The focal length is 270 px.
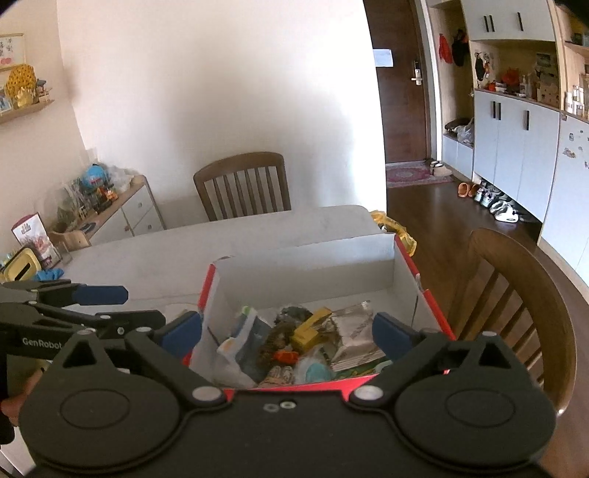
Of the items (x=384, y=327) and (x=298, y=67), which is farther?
(x=298, y=67)

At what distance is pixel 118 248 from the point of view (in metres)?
0.775

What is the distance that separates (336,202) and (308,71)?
2.360 feet

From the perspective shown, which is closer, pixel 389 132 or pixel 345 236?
pixel 345 236

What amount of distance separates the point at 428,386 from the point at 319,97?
1356 mm

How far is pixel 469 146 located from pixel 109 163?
2918 millimetres

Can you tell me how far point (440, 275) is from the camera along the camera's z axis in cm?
144.7

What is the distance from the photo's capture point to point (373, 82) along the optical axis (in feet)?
3.644

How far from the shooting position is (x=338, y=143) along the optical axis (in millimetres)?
1300

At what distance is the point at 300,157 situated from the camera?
1.343m

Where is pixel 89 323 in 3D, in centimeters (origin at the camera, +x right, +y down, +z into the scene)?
(-12.4, 4.5, 13.3)

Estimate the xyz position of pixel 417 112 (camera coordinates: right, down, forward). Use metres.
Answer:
(1.441, -1.558, 2.556)

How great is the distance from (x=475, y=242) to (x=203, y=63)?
132.4 centimetres

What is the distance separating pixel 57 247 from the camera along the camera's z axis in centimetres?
77.7

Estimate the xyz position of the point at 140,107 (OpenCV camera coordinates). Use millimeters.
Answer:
(-777, -751, 1139)

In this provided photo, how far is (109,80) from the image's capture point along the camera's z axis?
1022 millimetres

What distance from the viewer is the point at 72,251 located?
86.6 cm

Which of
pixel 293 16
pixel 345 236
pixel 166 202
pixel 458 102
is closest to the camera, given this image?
pixel 345 236

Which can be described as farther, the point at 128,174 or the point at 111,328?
the point at 128,174

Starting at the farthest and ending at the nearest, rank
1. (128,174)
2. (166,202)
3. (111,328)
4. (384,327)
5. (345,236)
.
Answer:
1. (166,202)
2. (128,174)
3. (345,236)
4. (111,328)
5. (384,327)

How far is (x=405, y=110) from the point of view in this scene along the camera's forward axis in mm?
2552

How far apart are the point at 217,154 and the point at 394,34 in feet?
7.998

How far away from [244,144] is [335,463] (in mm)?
1404
